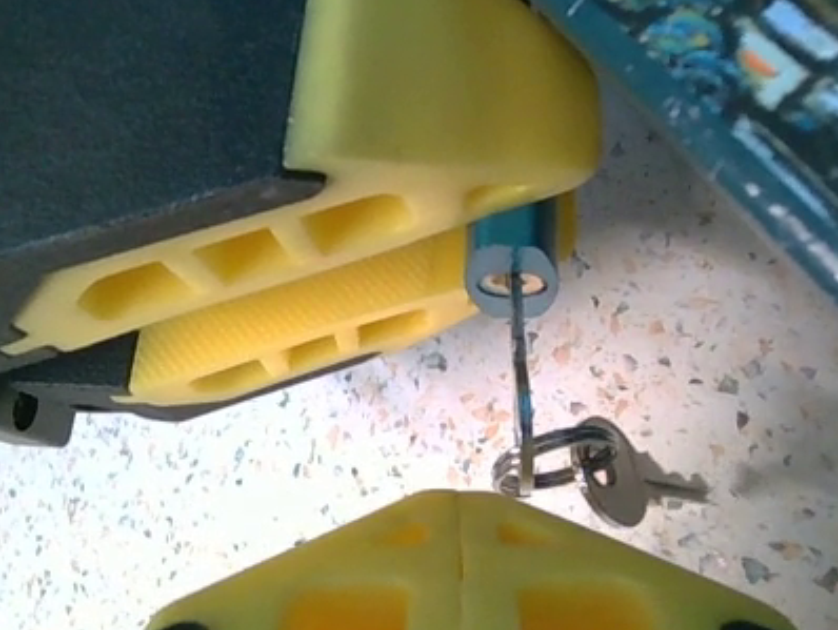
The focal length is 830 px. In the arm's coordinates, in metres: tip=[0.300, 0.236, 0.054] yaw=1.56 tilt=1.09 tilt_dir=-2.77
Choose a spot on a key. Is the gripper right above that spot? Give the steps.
Key: pixel (622, 477)
Spot straight below the gripper: (639, 571)
Offset right in the picture: about 0.009 m (measured parallel to the ground, though from here the point appears left of the landing spot)
Offset up in the picture: about 0.009 m
Picture right, in the arm's axes = (cos(yaw), sin(yaw)) = (cos(1.56), sin(1.56)) = (0.011, 1.000)
Picture up, in the arm's axes = (-sin(yaw), cos(yaw)) = (-1.000, 0.011)
Move = offset right * picture right + offset up * picture up = 0.009 * (0.011, 1.000) + 0.009 * (-1.000, 0.011) = (-0.009, 0.009) m
Target = tip + move = (0.300, 0.236) + (-0.009, 0.009) = (0.291, 0.245) m
Distance to move = sqrt((-0.009)^2 + 0.009^2) = 0.013 m
Lined up (within 0.02 m)? 0.013 < 0.02, so yes
